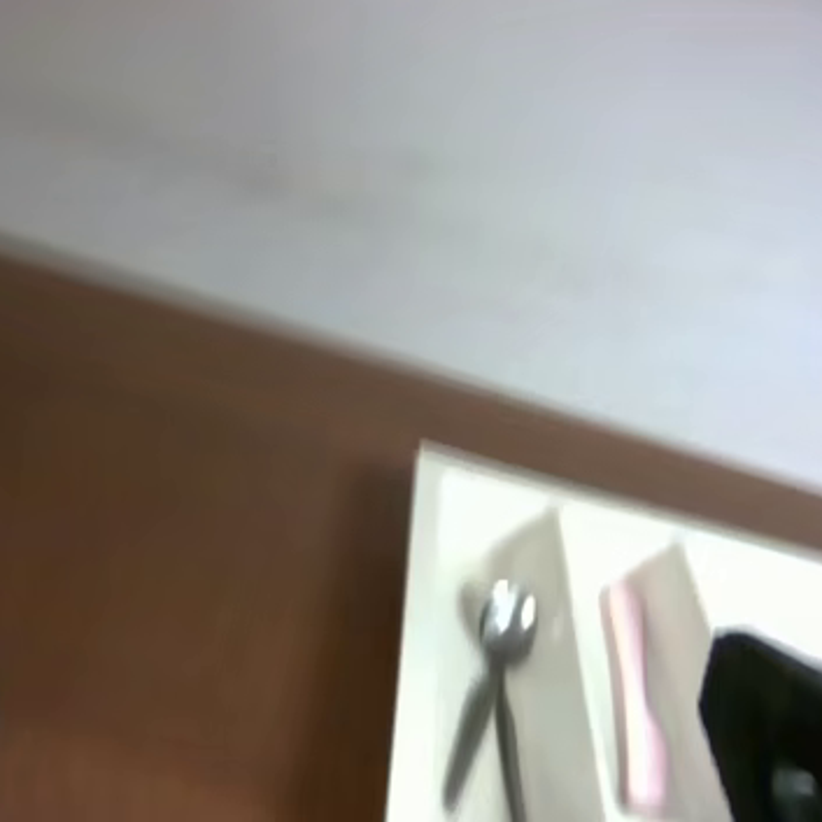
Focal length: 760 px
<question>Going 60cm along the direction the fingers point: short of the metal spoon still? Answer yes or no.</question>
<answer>No</answer>
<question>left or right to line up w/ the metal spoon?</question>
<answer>Right</answer>
